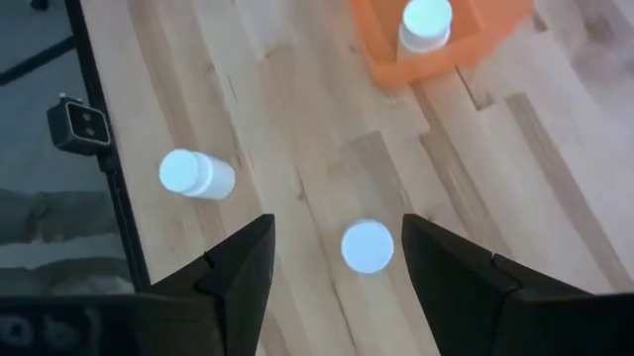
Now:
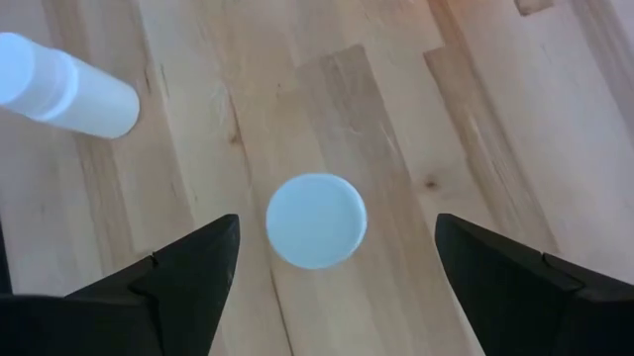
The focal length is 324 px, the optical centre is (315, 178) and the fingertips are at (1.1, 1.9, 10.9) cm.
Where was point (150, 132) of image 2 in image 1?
[243, 194]
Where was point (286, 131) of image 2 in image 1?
[335, 188]
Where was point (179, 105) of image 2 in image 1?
[262, 175]
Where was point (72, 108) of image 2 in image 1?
[207, 187]
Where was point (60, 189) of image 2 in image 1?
[184, 234]
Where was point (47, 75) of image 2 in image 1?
[200, 172]
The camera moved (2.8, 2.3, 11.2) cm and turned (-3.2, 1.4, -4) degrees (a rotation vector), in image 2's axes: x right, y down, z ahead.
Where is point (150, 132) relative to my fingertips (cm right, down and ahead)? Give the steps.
Same point in image 1: (243, 194)
Lens distortion: small
Corrected for the turn = (243, 194) rotated by (3.2, -1.4, 4) degrees = (234, 171)
Parallax in x = 234 − 150 = 84 px
Pixels from centre = 234 − 315 = -81 px
Depth = (focal length × move right − pixels from centre × move ahead) ÷ parallax = (324 × 2.8 − (-81) × 11.2) ÷ 84 = (907.2 − (-907.2)) ÷ 84 = 1814.4 ÷ 84 = 21.6 cm
Right of the camera ≈ -11.2 cm
Down from the camera ≈ -3.1 cm
From the fingertips = (right, down, depth) − fingertips = (-11.2, -3.1, 21.6) − (1.1, 1.9, 10.9) = (-12.3, -5.0, 10.7) cm
Between the fingers? no
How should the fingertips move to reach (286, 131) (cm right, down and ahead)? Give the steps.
Same point in image 1: (335, 188)
Lens distortion: small
Corrected for the turn = (335, 188) rotated by (3.2, -1.4, 4) degrees = (327, 171)
Parallax in x = 327 − 286 = 41 px
Pixels from centre = 327 − 315 = 12 px
Depth = (focal length × move right − pixels from centre × move ahead) ÷ parallax = (324 × 2.8 − 12 × 11.2) ÷ 41 = (907.2 − 134.4) ÷ 41 = 772.8 ÷ 41 = 18.8 cm
Right of the camera = (x − centre x) × depth ÷ focal length = (286 − 315) × 18.8 ÷ 324 = -1.7 cm
Down from the camera = (y − centre y) × depth ÷ focal length = (131 − 178) × 18.8 ÷ 324 = -2.7 cm
From the fingertips = (right, down, depth) − fingertips = (-1.7, -2.7, 18.8) − (1.1, 1.9, 10.9) = (-2.8, -4.6, 7.9) cm
Between the fingers? no
